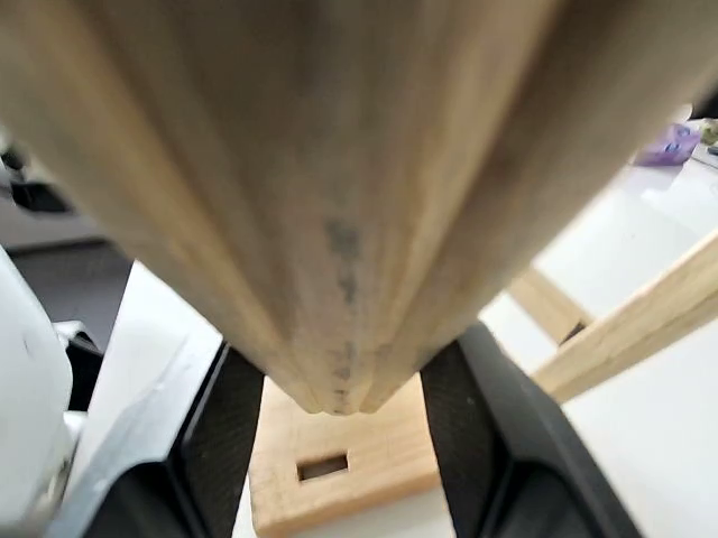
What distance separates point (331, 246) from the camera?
4.5 centimetres

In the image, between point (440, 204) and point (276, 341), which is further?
point (276, 341)

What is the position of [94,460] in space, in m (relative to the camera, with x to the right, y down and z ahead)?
(-0.041, 0.027, 0.054)

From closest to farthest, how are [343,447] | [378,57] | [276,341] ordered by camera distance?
[378,57] < [276,341] < [343,447]

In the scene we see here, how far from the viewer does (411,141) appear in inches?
1.37

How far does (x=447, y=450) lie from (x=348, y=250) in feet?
0.169

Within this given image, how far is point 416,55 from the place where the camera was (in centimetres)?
3.0

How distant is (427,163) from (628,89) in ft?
0.064

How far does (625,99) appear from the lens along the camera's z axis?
33 mm

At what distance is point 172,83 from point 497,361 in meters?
0.065

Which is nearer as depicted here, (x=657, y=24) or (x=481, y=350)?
(x=657, y=24)

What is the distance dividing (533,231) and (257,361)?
0.057 meters

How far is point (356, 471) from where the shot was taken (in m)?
0.158

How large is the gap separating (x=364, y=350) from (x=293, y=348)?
14 mm

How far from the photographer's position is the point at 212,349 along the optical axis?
0.222 ft

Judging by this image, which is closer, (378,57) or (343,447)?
(378,57)

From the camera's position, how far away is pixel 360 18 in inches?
1.09

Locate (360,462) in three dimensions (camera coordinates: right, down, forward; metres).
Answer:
(0.003, 0.080, 0.157)

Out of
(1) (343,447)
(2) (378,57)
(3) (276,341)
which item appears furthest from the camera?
(1) (343,447)

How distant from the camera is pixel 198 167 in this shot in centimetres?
3.7

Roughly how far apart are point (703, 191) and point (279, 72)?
750 millimetres

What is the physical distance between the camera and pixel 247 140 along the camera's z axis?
0.114 feet

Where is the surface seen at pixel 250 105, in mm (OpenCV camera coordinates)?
(-10, -18, 33)
